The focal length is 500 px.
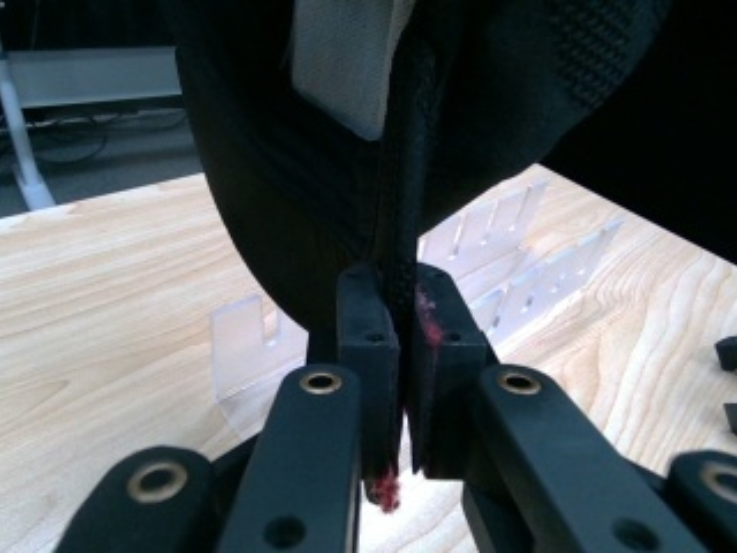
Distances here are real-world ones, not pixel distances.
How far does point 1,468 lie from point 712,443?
0.388m

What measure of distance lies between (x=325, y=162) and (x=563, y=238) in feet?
1.310

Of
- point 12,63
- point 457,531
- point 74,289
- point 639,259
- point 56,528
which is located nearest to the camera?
point 56,528

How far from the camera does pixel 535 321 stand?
0.367 meters

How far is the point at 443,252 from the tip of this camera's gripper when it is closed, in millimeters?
248

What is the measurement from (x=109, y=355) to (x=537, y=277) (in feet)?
0.852

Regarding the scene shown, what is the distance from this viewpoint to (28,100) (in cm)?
131.1

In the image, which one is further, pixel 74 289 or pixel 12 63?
pixel 12 63

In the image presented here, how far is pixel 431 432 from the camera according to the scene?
3.25 inches

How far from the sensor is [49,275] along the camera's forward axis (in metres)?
0.317

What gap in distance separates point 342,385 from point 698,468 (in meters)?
0.044

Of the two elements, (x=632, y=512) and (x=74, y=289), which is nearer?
(x=632, y=512)

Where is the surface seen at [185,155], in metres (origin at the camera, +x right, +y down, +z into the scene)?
(-0.640, -0.422, 1.710)

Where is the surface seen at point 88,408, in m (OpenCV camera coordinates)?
(-0.146, 0.069, 0.251)

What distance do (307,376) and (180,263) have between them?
0.305 metres

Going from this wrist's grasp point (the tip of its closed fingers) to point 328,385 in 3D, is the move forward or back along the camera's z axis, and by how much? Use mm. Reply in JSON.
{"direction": "back", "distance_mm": 41}

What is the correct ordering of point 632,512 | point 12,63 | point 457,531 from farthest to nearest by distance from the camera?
point 12,63 → point 457,531 → point 632,512

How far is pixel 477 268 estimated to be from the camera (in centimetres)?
40.4

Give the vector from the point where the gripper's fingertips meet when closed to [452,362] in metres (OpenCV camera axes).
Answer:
(0.010, 0.006, -0.035)

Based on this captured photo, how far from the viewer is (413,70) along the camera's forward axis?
0.256 ft

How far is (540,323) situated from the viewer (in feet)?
1.206

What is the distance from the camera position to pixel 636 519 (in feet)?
0.164

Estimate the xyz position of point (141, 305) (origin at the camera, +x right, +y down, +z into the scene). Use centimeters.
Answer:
(-14.5, 1.8, 31.2)

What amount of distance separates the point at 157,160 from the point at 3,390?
1.567 meters

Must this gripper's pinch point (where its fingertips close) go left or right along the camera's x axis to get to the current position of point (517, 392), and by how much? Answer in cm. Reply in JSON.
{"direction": "right", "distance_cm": 1.7}

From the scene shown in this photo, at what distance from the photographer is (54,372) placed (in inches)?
10.37

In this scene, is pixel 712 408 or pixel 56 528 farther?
pixel 712 408
